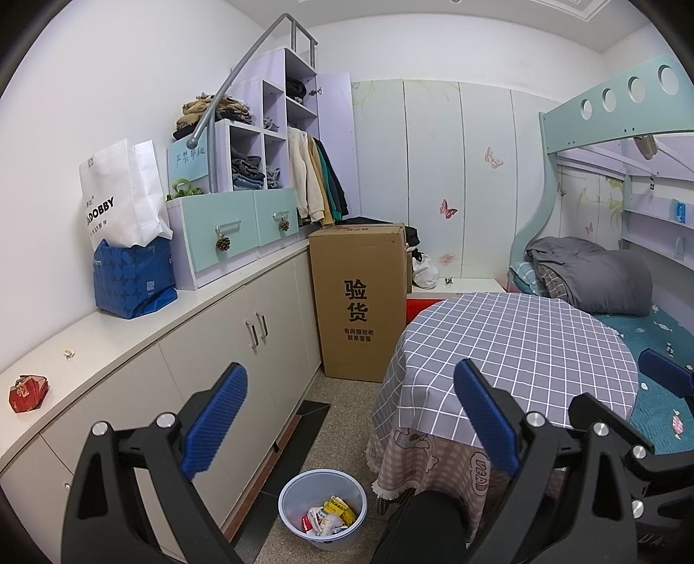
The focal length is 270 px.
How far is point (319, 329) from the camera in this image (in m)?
1.497

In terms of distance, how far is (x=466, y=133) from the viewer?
1493 millimetres

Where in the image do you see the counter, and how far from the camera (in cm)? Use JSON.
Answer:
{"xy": [130, 334], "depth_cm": 46.9}

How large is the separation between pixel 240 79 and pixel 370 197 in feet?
3.990

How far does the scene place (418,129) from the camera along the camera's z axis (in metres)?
1.568

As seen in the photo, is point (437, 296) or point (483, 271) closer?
point (437, 296)

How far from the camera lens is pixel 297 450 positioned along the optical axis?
3.358 ft

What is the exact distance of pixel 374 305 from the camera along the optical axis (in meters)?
1.305

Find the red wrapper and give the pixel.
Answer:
(28,393)

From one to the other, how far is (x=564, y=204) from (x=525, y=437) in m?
2.189

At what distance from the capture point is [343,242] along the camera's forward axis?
122.4 centimetres

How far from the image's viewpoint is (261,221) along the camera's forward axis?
106.1 cm

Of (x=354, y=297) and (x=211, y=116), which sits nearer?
(x=211, y=116)

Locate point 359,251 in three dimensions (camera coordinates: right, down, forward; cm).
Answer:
(5.0, -17.5, 122.3)

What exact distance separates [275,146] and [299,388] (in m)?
1.273

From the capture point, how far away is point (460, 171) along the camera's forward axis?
1603 millimetres

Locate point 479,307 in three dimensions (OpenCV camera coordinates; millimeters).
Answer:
(353, 48, 657)

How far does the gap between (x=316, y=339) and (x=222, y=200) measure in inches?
35.52

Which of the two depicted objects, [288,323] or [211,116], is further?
[288,323]
